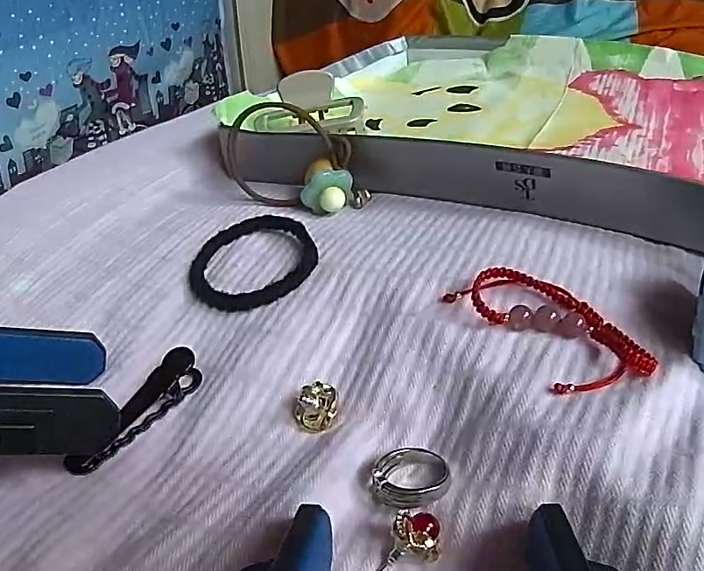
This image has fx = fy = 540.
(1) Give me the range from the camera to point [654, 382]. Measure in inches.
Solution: about 5.3 inches
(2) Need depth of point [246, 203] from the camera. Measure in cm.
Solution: about 26.8 centimeters
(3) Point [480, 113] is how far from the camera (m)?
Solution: about 0.348 meters
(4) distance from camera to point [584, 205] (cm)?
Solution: about 20.9 centimeters
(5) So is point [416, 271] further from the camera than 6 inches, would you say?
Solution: yes
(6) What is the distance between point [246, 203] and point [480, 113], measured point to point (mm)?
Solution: about 176 millimeters
